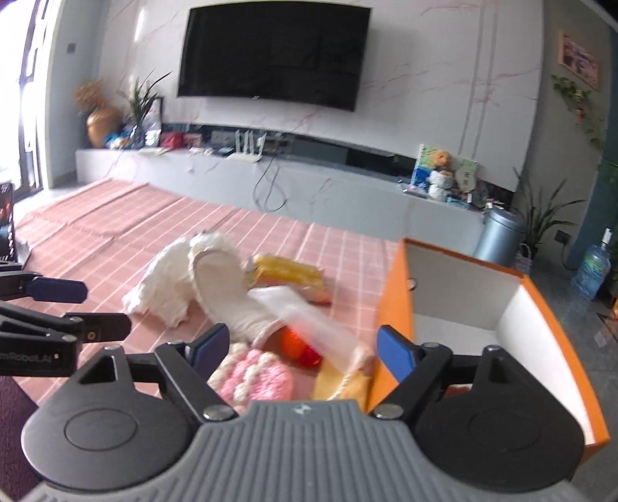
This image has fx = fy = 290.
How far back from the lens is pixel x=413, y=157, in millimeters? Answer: 1636 mm
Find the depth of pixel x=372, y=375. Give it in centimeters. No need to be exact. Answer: 29 cm
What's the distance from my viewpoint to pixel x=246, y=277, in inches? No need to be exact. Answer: 15 in
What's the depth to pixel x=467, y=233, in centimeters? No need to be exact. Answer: 152 cm
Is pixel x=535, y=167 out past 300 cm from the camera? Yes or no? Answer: No
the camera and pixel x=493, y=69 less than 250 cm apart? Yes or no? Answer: Yes
